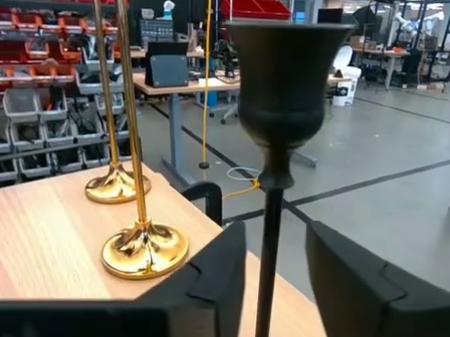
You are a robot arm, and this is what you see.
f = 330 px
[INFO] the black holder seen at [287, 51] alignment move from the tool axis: Right 0.000 meters, up 0.057 meters
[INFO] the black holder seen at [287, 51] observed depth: 0.077 meters
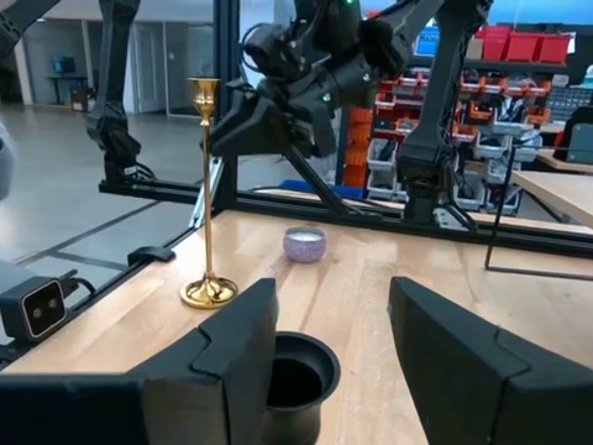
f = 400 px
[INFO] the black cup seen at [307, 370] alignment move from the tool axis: Left 0.006 meters, down 0.028 meters
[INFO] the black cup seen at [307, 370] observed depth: 0.121 meters
